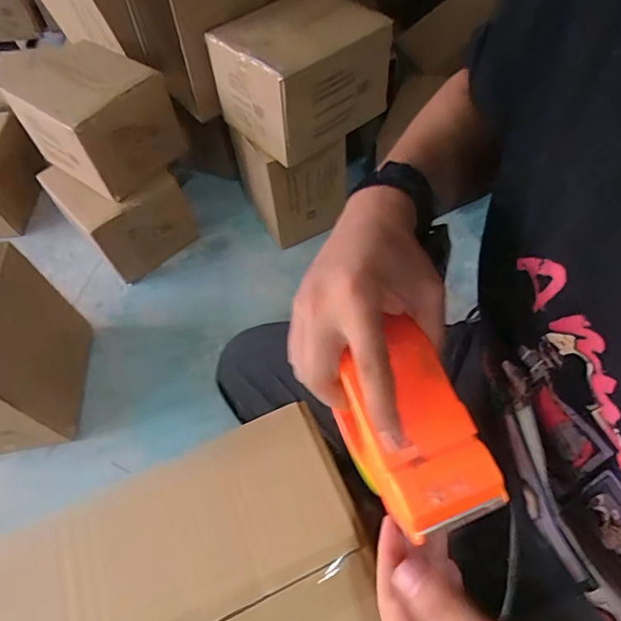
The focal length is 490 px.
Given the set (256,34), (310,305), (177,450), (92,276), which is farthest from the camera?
(92,276)

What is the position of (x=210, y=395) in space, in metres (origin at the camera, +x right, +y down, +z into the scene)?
(-0.250, 0.213, 1.232)

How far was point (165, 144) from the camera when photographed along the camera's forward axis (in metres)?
1.279

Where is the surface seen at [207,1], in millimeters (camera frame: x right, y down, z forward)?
(-224, -674, 1056)

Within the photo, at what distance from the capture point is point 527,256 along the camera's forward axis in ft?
1.062

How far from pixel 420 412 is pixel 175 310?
1.139m

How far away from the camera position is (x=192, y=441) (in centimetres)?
119.7

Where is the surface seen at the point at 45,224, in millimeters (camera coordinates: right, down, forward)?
(-845, -274, 1575)

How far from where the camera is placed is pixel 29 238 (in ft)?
4.849

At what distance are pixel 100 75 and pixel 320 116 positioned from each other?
515 mm

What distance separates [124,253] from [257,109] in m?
0.541

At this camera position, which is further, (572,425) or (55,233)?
(55,233)

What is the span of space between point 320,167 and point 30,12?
1324 mm

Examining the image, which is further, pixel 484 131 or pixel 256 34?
pixel 256 34

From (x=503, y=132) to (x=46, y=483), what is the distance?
119.6 cm

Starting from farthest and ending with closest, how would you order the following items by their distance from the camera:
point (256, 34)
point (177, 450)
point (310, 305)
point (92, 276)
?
point (92, 276), point (177, 450), point (256, 34), point (310, 305)

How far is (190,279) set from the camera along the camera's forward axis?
1396 mm

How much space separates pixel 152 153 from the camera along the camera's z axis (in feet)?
4.136

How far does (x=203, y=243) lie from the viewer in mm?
1438

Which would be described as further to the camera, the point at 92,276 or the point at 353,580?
the point at 92,276

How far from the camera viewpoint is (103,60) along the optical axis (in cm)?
113.5

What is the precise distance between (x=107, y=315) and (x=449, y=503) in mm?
1248

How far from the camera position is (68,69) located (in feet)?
3.562
